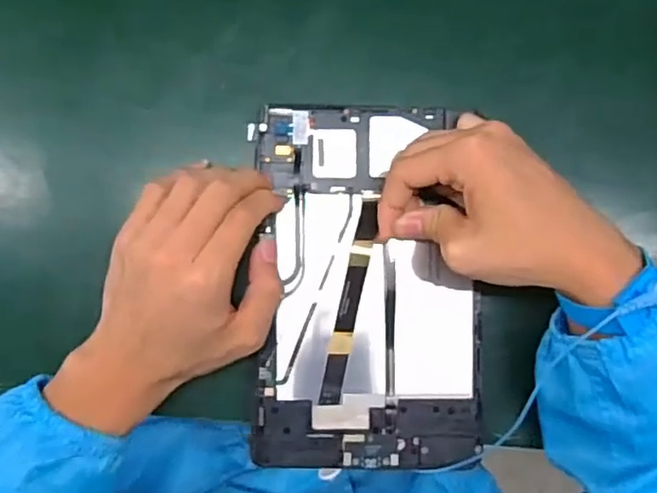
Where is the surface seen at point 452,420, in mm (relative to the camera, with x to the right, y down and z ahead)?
(82, 115, 399)

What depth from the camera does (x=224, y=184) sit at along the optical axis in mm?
348

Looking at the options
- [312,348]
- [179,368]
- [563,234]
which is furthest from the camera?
[312,348]

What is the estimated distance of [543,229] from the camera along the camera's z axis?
33.3 centimetres

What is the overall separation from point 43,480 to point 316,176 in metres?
0.24

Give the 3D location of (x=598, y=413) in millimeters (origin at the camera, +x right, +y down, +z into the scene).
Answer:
(159, 98, 354)

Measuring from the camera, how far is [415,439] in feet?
1.31

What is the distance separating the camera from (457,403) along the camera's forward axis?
1.321 ft

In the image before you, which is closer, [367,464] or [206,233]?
[206,233]

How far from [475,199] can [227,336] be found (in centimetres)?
16.7

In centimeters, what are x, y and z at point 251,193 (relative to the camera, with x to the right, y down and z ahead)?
(-4.7, -3.2, 36.5)

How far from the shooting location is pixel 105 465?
0.36 meters

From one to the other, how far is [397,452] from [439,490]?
38 mm

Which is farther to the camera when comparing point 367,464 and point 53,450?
point 367,464

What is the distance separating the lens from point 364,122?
0.41 m

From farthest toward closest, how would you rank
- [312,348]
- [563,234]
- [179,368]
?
[312,348] → [179,368] → [563,234]

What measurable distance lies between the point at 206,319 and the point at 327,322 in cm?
8.9

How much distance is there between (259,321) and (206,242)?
0.07 m

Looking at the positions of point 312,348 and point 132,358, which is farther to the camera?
point 312,348

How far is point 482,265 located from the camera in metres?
0.34

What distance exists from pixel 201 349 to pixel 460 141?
7.70 inches

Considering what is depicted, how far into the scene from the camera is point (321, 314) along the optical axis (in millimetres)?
405

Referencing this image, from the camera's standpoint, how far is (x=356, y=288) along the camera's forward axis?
40.4 cm
